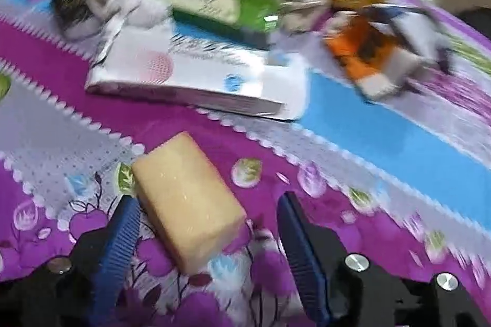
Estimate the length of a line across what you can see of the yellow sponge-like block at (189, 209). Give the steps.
Real size ≈ 5.2 cm
Edges: (150, 152), (219, 253)
Apparent size = √((219 − 150)² + (253 − 152)²) = 122 px
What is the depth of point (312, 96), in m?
0.201
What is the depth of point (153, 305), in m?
0.112
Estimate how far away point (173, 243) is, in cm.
11.3
